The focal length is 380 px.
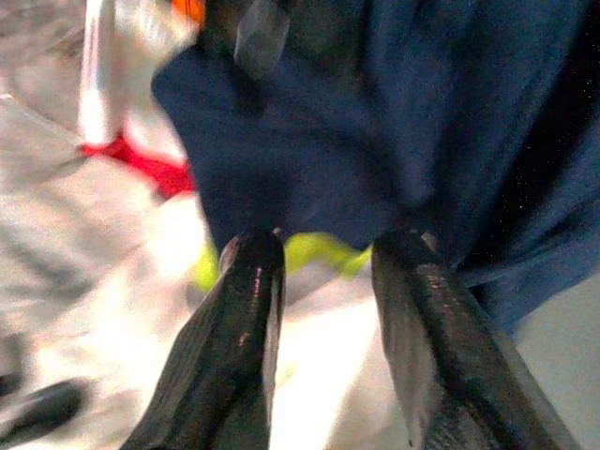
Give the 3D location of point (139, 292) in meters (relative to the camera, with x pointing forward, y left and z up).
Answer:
(0.774, 0.331, -0.142)

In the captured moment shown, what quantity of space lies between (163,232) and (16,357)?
35.3 cm

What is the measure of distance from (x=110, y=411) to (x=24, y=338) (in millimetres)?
204

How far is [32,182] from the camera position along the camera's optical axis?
0.86m

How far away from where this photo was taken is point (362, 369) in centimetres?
82.2

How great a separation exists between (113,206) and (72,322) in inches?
11.14

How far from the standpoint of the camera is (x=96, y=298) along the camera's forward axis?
0.74 metres

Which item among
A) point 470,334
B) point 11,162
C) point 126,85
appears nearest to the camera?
point 470,334

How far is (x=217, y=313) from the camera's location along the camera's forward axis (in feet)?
0.21

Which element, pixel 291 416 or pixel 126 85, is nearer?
pixel 126 85

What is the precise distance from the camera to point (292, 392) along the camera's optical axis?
74.7cm

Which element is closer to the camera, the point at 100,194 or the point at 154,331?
the point at 154,331

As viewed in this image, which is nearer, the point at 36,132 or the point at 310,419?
the point at 310,419

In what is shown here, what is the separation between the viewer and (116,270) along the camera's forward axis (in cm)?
79.0

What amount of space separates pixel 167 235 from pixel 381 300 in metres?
0.85

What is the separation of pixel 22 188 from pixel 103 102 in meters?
0.54

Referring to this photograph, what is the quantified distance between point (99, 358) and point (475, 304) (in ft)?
2.51

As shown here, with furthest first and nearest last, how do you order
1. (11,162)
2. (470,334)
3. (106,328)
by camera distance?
1. (11,162)
2. (106,328)
3. (470,334)

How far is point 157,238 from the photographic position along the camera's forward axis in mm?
863

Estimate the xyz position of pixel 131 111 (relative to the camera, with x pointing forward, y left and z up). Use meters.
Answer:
(0.516, 0.231, 0.153)

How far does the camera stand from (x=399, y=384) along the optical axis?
7.6 cm

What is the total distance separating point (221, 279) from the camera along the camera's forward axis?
2.80 inches

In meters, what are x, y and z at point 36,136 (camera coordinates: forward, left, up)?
(0.918, 0.646, 0.212)
